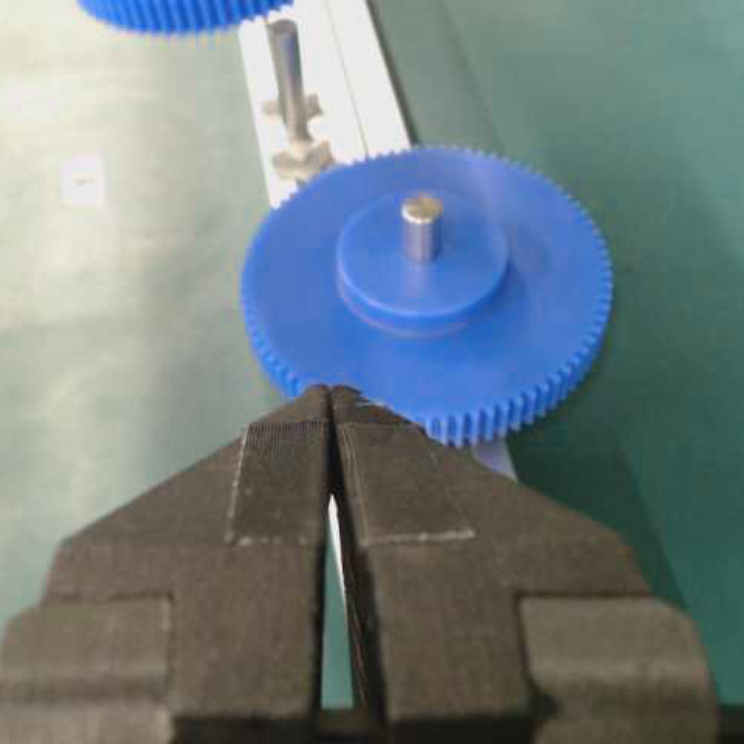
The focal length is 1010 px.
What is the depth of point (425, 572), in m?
0.089
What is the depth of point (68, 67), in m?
0.487
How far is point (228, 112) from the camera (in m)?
0.454
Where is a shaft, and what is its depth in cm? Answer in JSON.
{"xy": [284, 70], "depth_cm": 37.6}
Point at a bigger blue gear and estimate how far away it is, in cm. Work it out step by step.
Position in the image: (428, 293)
Opposite edges: (256, 236), (601, 337)
Size in the image = sqrt((601 - 256)^2 + (337 - 236)^2) = 359 px
Actual size: about 11.8 cm
Depth = focal length * actual size / size in the image = 1010 * 11.8 / 359 = 33.2 cm
